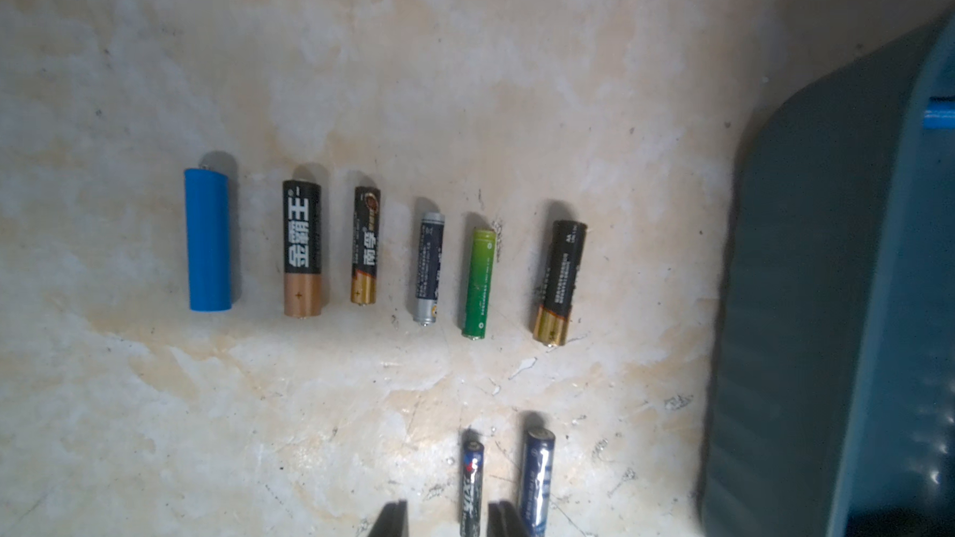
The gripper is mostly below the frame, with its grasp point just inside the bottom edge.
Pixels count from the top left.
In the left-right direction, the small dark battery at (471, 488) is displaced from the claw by 0.6 cm to the right.
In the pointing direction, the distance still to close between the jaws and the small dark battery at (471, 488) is 5.0 cm.
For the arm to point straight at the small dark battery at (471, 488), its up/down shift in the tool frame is 5.1 cm down.
